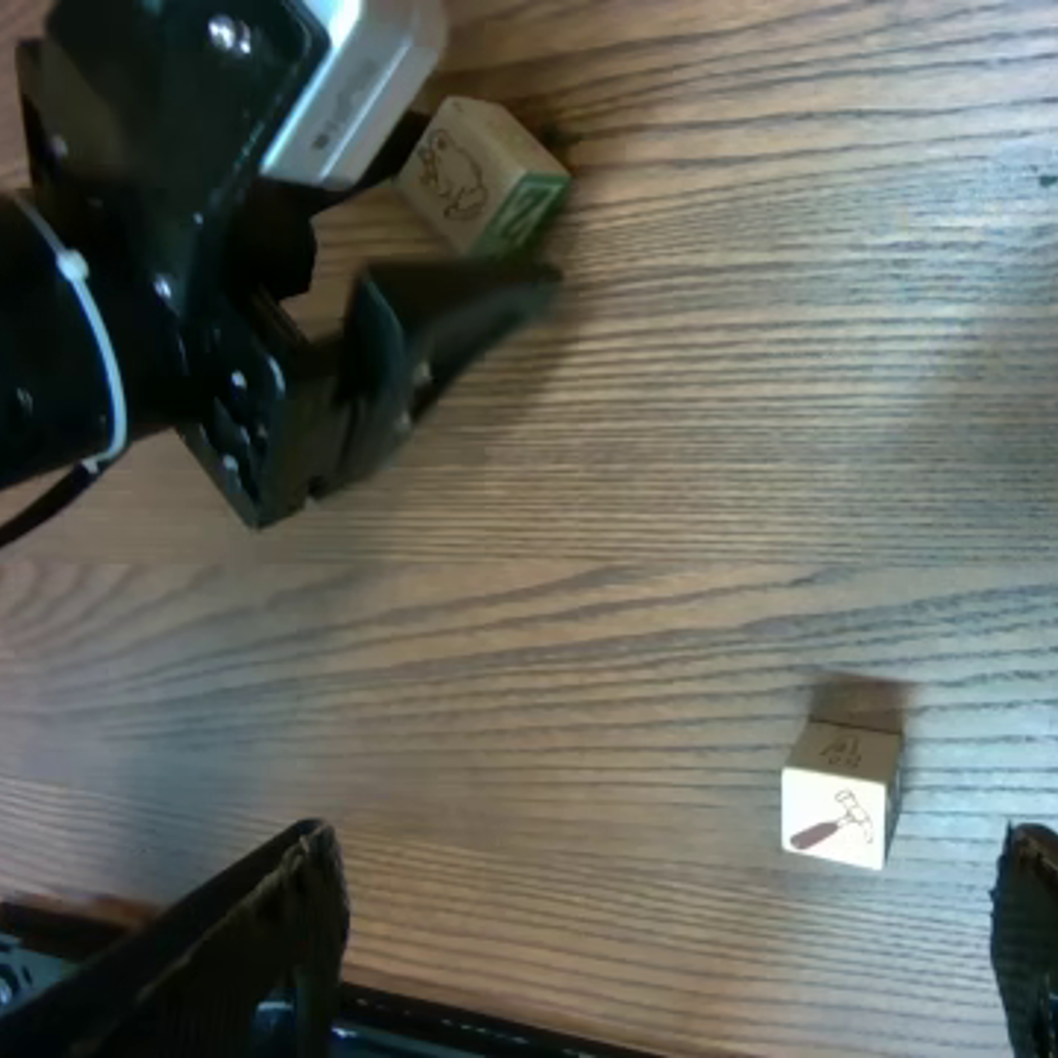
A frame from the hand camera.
[request] Wedging a spacer between the hammer block at pixel (839, 812) and the hammer-marked block at pixel (480, 177), should it be placed just left or right of the hammer-marked block at pixel (480, 177) in the image?
A) left
B) right
[reply] B) right
[request] Would shifting the hammer block at pixel (839, 812) a little to the left in the picture bring it closer to the hammer-marked block at pixel (480, 177) there?
A) yes
B) no
[reply] A) yes
[request] If this image loads line by line from the top down, which of the hammer-marked block at pixel (480, 177) or the hammer block at pixel (839, 812) appears on screen first?
A) the hammer-marked block
B) the hammer block
[reply] A) the hammer-marked block
